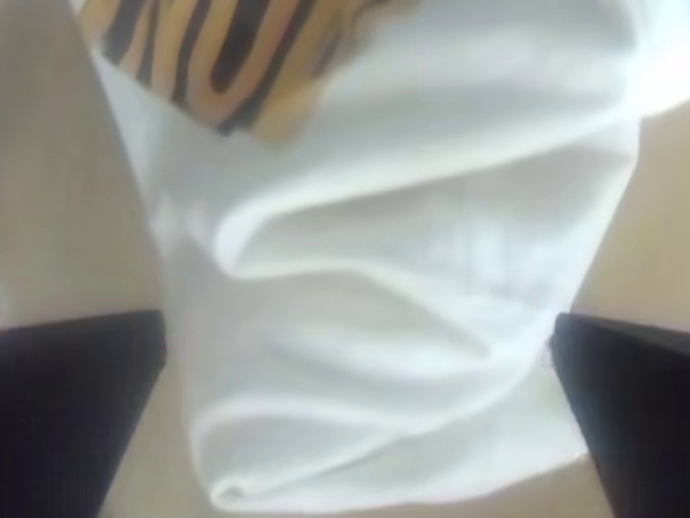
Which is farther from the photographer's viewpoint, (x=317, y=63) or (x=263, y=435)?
(x=317, y=63)

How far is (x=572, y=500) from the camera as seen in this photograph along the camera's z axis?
18.2 centimetres

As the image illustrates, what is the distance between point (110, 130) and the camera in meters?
0.346

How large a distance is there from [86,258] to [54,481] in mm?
302

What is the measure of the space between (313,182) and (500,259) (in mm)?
56

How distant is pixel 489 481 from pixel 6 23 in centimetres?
52.9

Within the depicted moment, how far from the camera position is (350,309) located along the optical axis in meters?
0.172

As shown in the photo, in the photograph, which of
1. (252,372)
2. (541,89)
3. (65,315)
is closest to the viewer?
(541,89)

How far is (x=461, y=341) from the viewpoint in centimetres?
16.7

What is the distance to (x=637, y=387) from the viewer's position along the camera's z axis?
80mm

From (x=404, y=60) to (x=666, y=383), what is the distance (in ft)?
0.426

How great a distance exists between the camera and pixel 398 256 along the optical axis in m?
0.169

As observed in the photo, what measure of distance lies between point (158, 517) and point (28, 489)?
26.7 cm

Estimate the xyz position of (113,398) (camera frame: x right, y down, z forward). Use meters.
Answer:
(-0.035, 0.022, 0.091)

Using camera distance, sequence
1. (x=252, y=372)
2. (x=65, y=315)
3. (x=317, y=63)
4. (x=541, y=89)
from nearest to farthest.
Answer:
1. (x=541, y=89)
2. (x=252, y=372)
3. (x=317, y=63)
4. (x=65, y=315)

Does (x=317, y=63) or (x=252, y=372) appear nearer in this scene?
(x=252, y=372)

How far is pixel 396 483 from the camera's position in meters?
0.178

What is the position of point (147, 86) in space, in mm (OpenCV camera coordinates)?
(-105, -89, 315)

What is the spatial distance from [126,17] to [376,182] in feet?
0.736

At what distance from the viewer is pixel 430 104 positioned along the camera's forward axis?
0.170m

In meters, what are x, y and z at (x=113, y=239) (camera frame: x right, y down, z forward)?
(-0.128, -0.008, 0.337)

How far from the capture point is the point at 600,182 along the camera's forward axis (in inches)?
6.75

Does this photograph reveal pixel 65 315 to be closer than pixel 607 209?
No
